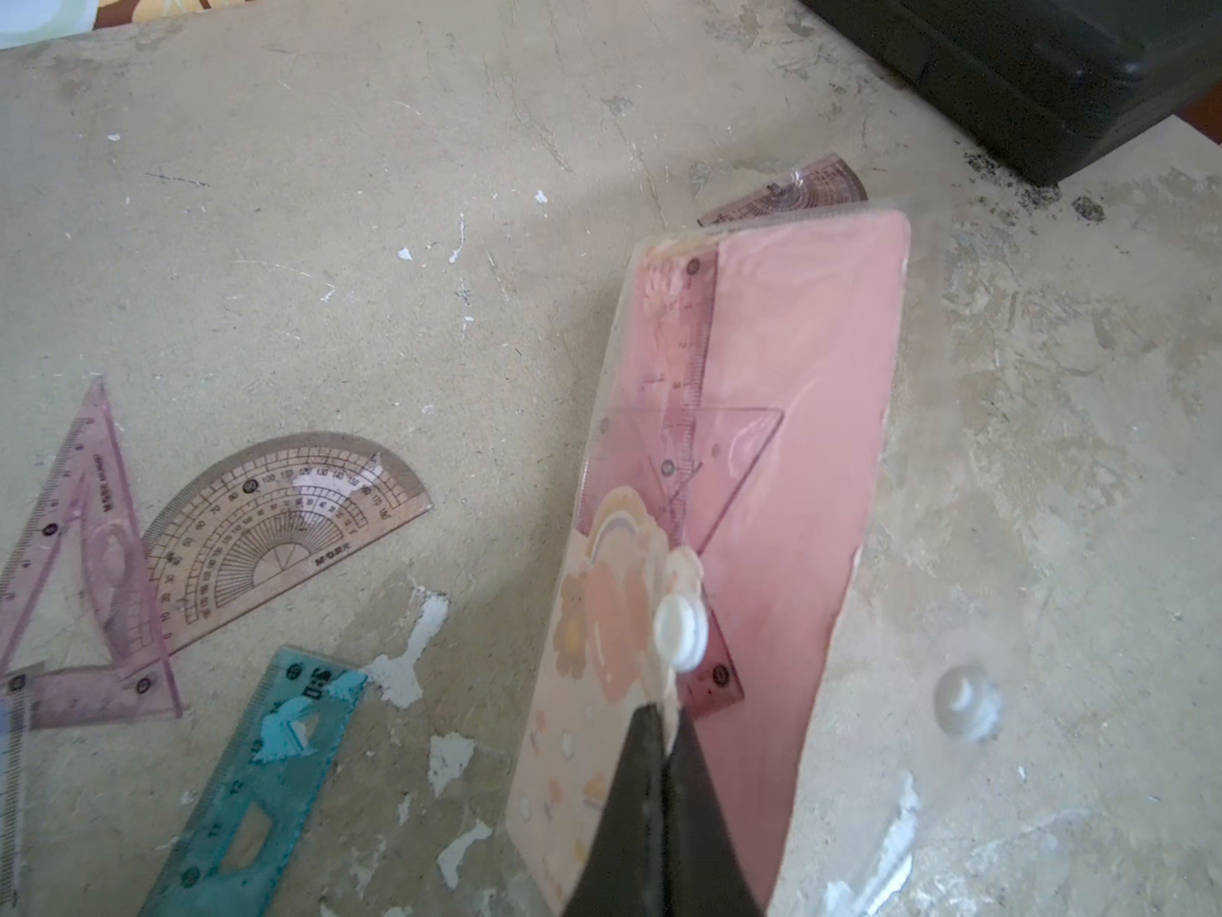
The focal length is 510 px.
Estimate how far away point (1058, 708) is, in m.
0.177
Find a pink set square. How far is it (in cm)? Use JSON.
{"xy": [72, 555], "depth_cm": 17.0}
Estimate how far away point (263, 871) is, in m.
0.140
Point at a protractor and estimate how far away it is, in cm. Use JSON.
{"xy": [286, 529], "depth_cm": 17.9}
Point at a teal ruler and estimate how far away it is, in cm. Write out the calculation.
Position in the image: (254, 795)
Opposite edges: (212, 774), (305, 822)
Apparent size = √((305 - 212)² + (822 - 774)²) = 105 px
Physical size ≈ 3.1 cm
Distance from the camera = focal length · physical size / apparent size = 510 · 3.1 / 105 = 15.1 cm
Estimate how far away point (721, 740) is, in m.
0.104
